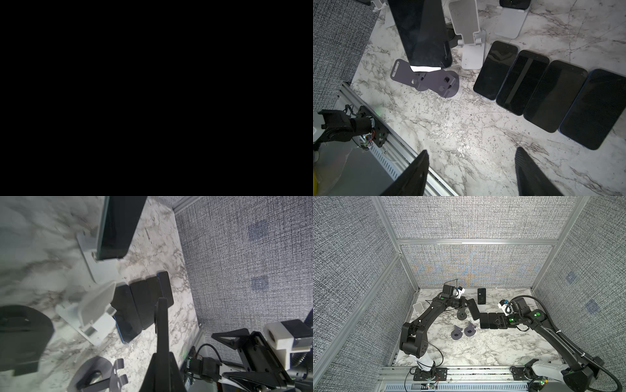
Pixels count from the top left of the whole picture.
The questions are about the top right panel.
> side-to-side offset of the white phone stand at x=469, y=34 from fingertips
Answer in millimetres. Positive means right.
+13
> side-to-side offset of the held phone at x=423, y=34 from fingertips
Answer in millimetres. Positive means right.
-61
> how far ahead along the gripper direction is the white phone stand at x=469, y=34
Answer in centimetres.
24.2
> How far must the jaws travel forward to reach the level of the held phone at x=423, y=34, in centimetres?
12.5
